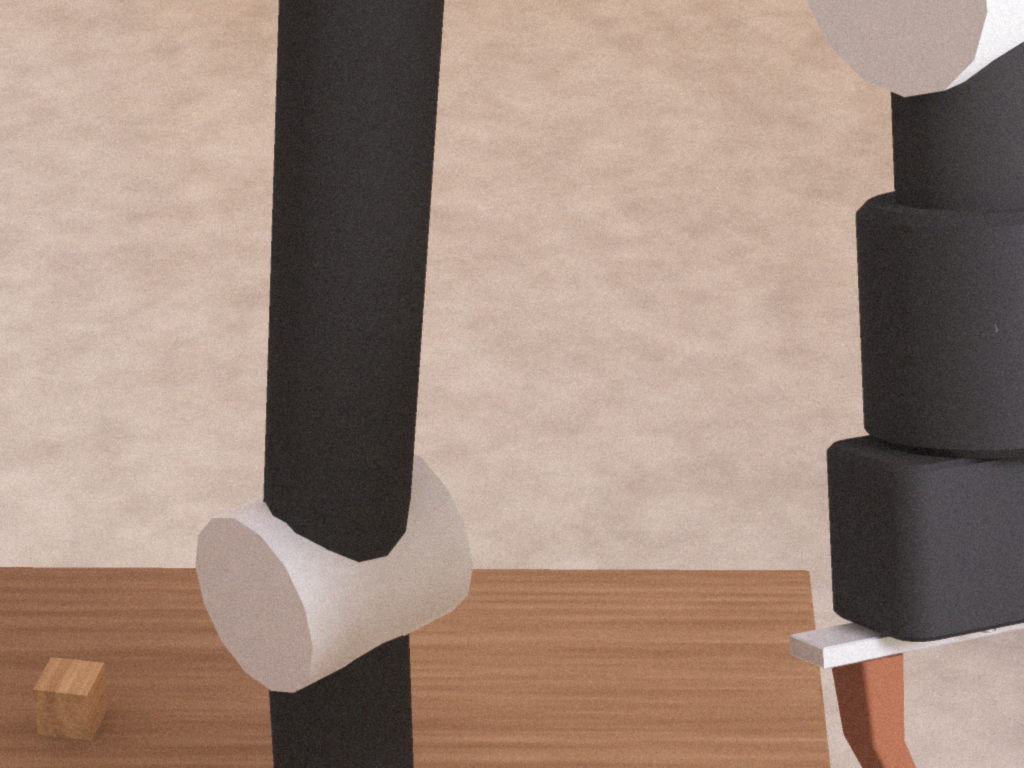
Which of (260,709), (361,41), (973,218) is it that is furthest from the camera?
(260,709)

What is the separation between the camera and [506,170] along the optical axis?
346.9 centimetres

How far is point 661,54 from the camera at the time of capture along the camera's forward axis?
3731 mm

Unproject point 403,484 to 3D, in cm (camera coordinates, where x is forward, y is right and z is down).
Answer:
(105.0, -3.7, 3.4)

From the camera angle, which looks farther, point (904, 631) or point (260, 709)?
point (260, 709)

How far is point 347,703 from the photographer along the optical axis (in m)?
1.087

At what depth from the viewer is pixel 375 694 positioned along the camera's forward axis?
1.090m

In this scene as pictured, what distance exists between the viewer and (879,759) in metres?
0.830

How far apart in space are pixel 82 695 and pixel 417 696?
0.140m

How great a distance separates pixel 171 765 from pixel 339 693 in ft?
0.608

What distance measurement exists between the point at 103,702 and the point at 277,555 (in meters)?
0.259

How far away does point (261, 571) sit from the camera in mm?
1053

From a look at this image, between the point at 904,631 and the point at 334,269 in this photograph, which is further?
the point at 334,269

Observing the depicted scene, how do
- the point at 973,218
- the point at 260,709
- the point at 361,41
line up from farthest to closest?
the point at 260,709, the point at 361,41, the point at 973,218

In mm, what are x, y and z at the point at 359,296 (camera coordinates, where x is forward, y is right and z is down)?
(987, -49, -28)

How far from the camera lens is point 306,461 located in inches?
40.54

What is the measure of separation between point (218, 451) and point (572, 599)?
1.650 meters

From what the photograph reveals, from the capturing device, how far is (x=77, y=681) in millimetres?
1258

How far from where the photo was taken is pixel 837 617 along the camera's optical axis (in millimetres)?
2717

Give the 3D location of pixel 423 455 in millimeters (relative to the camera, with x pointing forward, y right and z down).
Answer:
(2954, -85, 69)

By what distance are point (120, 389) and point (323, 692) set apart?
79.18 inches

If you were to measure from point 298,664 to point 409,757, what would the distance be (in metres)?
0.087
